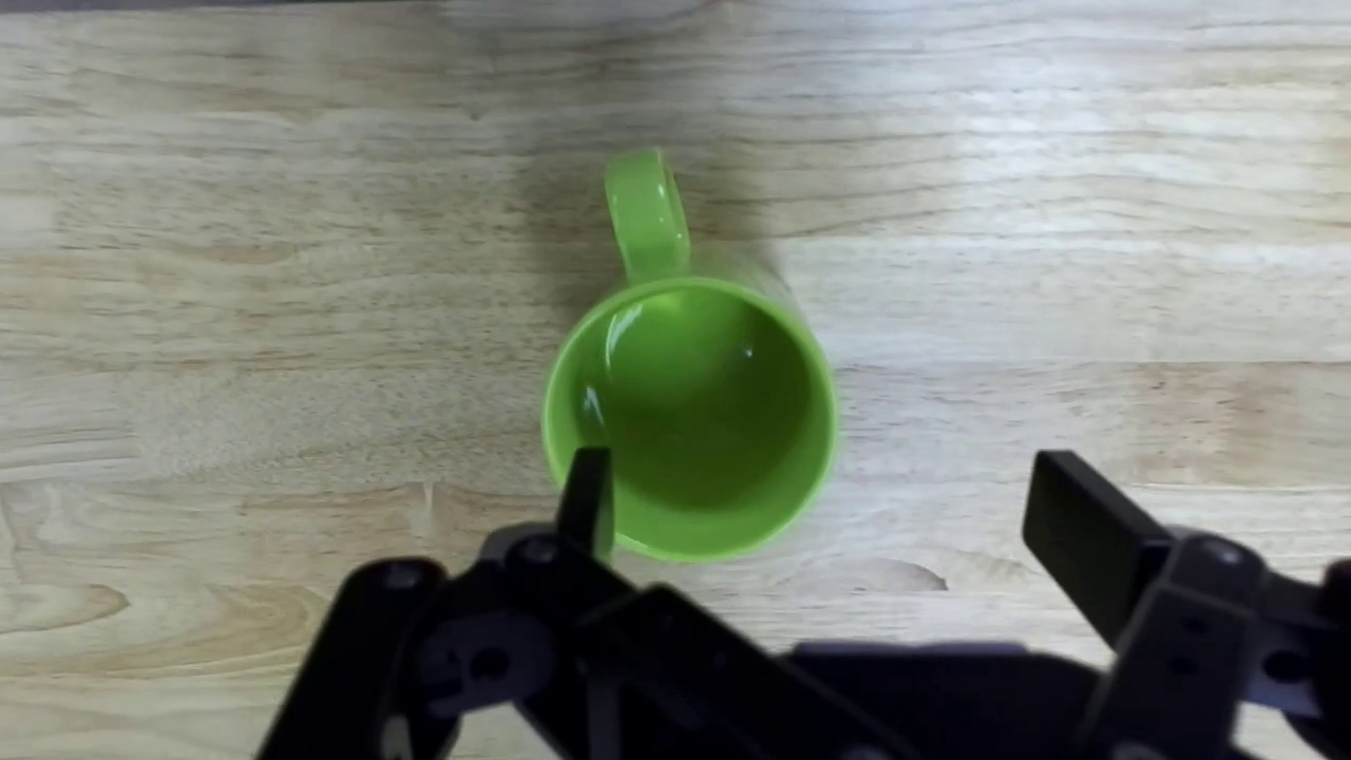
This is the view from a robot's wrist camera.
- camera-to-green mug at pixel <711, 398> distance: 308 millimeters
